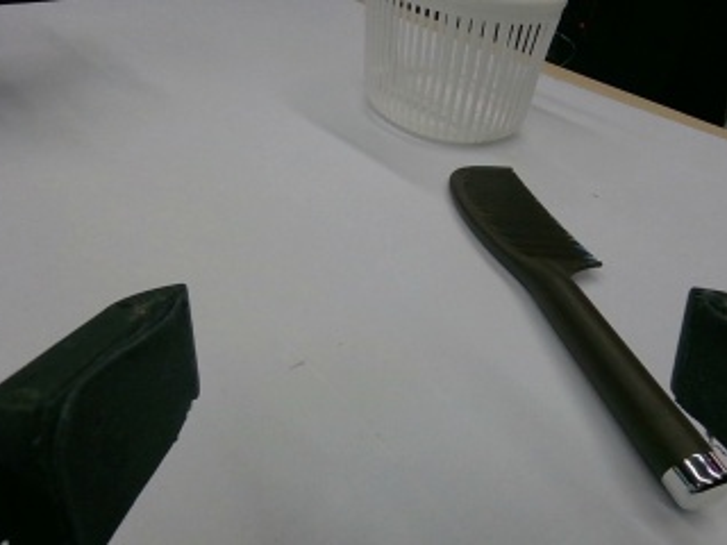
### Tell me if the basket at x=460, y=66 is nearer to the camera than 7 inches.
no

### I'm trying to figure out how much farther back the spot at x=532, y=200 is than the comb at x=571, y=312. Any idea?
3.0 inches

### ok so the spot at x=435, y=359 and the spot at x=473, y=153, which one is further away from the camera in this shot
the spot at x=473, y=153

### What distance is there between the spot at x=421, y=228 and the comb at x=571, y=312?
3.7 inches

### Report the point-to-point distance between the spot at x=457, y=157 and the basket at x=460, y=66.
2.2 inches

### Between the spot at x=421, y=228 and the spot at x=76, y=116, which is nearer the lens?
the spot at x=421, y=228

